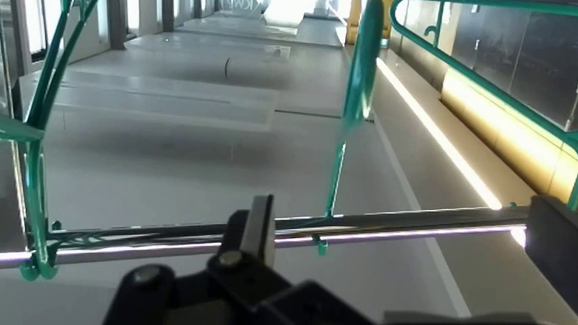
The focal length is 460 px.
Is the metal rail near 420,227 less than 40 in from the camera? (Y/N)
Y
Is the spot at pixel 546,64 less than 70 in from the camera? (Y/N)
N
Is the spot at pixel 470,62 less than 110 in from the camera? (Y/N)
N
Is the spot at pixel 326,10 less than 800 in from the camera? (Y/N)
Y
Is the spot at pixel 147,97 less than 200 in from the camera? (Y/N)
Y
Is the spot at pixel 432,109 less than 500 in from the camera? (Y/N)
Y
